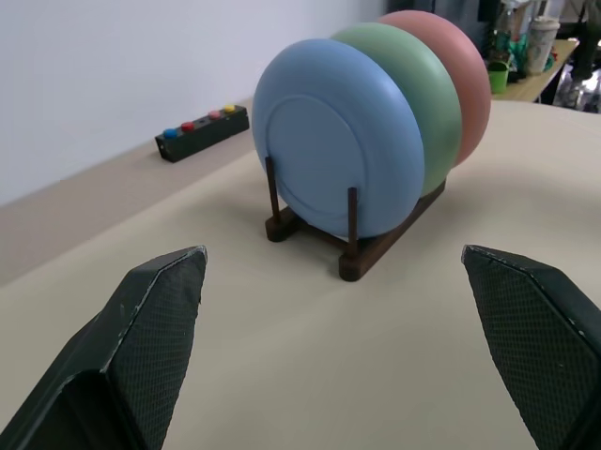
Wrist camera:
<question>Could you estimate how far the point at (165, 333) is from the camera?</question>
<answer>The camera is 7.3 cm from the point at (165, 333).</answer>
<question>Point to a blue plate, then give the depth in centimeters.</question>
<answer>(338, 155), 30.1 cm</answer>
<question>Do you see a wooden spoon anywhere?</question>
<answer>nope</answer>
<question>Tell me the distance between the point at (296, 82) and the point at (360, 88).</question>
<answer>The distance is about 5.5 cm.</answer>
